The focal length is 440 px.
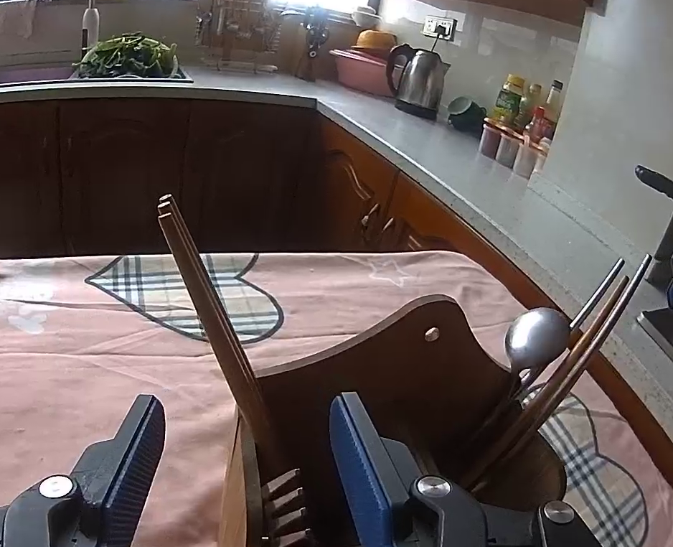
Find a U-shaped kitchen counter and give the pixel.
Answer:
(408, 121)

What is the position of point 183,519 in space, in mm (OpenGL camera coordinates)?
(-87, -151, -229)

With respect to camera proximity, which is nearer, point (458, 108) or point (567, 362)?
point (567, 362)

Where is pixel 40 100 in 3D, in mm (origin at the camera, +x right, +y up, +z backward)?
(-721, 455, -875)

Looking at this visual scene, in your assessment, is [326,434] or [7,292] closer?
[326,434]

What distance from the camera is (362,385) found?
0.579 feet

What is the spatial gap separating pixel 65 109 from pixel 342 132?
717 millimetres

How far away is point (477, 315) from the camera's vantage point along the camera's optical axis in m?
0.518

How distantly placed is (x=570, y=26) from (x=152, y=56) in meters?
1.229

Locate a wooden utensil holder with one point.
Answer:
(336, 510)

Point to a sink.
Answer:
[13,79]

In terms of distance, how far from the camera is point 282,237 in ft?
4.637

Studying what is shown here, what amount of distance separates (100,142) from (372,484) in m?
1.187

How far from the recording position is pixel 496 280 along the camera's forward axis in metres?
0.607

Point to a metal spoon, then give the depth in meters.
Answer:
[537,338], 0.202 meters

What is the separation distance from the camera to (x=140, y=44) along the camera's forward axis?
1141mm

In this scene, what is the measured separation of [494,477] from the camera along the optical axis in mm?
196

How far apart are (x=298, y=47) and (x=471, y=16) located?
0.639 metres

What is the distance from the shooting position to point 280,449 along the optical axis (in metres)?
0.158

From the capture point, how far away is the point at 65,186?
1032mm

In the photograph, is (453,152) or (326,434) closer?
(326,434)
